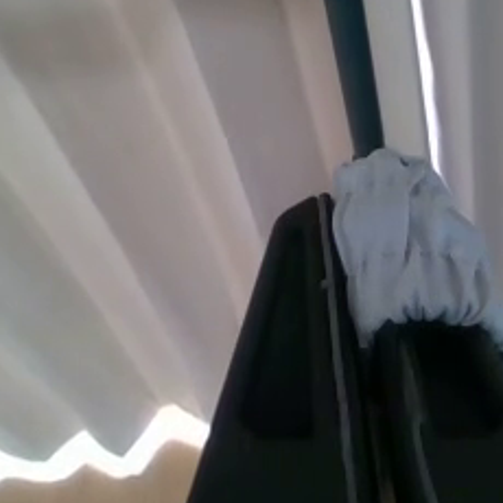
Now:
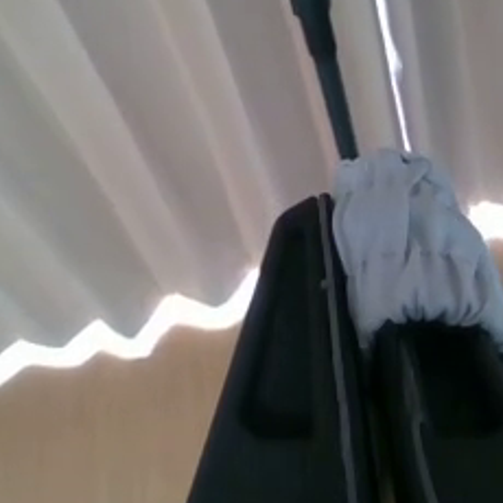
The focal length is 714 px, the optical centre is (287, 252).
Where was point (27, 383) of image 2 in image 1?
[3, 498]
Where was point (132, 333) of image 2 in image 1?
[123, 451]
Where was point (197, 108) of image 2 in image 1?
[209, 237]
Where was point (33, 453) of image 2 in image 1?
out of view
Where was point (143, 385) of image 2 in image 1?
out of view
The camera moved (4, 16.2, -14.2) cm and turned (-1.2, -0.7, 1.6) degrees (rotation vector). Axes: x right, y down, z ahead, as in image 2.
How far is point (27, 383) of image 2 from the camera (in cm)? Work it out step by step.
Same point in image 1: (3, 498)
Lens distortion: small
Without the rotation = (3, 498) rotated by (1.2, 0.7, -1.6) degrees = (22, 488)
Parallax in y = 488 - 383 = 105 px
Pixels from centre = 488 - 252 = 236 px
Depth = (focal length * move down - pixels from centre * move ahead) / parallax = (714 * 16.2 - 236 * (-14.2)) / 105 = (11566.8 - (-3351.2)) / 105 = 14918 / 105 = 142.1 cm
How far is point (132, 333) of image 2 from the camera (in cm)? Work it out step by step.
Same point in image 1: (123, 451)
Lens distortion: small
Without the rotation = (123, 451) rotated by (1.2, 0.7, -1.6) degrees = (138, 439)
Parallax in y = 439 - 333 = 106 px
Pixels from centre = 439 - 252 = 187 px
Depth = (focal length * move down - pixels from centre * move ahead) / parallax = (714 * 16.2 - 187 * (-14.2)) / 106 = (11566.8 - (-2655.4)) / 106 = 14222.2 / 106 = 134.2 cm
